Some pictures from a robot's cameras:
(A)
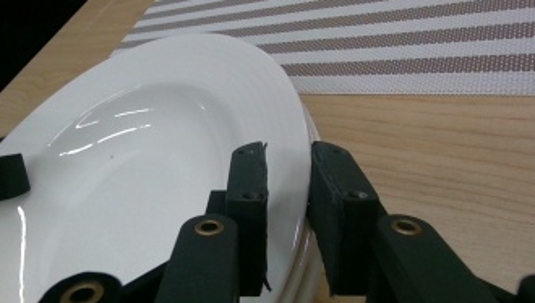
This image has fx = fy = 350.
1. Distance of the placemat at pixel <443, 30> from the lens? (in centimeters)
roughly 19.6 cm
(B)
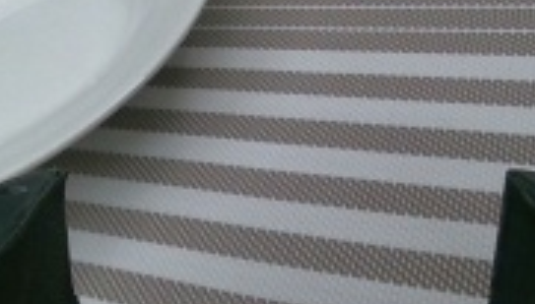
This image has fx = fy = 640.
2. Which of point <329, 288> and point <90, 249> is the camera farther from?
point <90, 249>
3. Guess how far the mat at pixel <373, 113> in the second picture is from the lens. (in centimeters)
roughly 22.0 cm
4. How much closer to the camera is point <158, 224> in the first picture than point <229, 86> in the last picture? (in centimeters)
7.4 cm
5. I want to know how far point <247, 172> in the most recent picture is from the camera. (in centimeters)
roughly 21.9 cm
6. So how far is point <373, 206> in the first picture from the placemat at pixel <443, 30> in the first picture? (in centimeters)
roughly 16.5 cm
